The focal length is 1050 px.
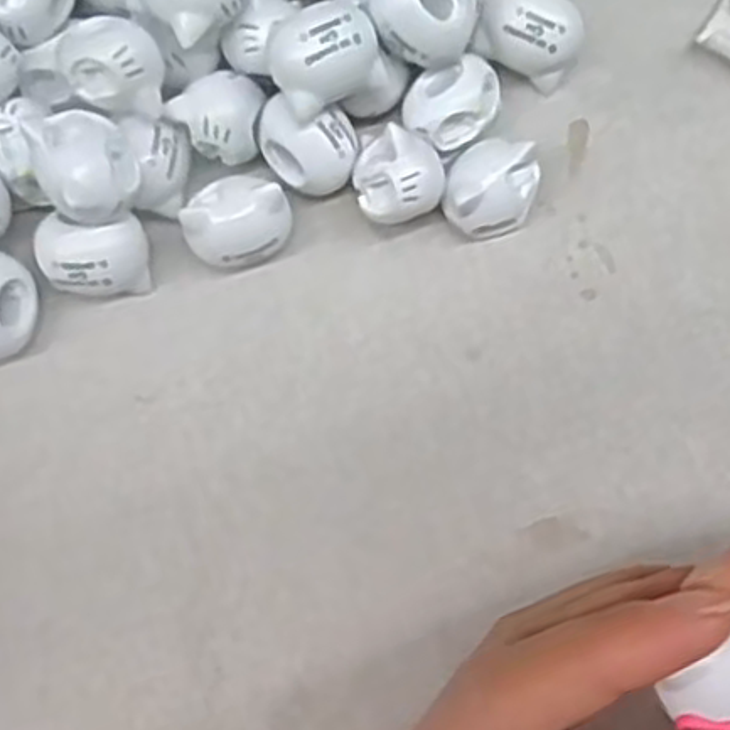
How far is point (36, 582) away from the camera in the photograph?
0.843 ft

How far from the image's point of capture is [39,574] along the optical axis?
0.257m

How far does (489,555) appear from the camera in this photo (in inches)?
9.92

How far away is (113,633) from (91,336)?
0.239 ft

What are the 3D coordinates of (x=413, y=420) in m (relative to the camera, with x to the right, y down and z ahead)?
(0.012, 0.014, 0.259)

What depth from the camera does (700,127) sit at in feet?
0.884

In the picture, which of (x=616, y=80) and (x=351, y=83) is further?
(x=616, y=80)

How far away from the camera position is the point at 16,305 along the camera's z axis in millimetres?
256

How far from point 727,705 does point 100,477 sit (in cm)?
16.1

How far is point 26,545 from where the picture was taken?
0.259 meters

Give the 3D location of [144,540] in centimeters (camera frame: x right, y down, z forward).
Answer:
(-5.3, 4.3, 25.7)

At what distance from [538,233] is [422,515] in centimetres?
7.7

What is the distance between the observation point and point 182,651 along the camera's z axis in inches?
9.87

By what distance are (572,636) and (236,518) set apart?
0.389 feet

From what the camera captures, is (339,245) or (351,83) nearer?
(351,83)

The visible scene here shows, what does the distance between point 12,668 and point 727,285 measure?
198mm

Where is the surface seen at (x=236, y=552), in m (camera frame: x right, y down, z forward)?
(-0.031, 0.046, 0.256)

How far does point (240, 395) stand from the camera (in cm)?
26.2

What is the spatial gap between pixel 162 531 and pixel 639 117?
0.525 ft

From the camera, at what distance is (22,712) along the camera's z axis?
25.2cm
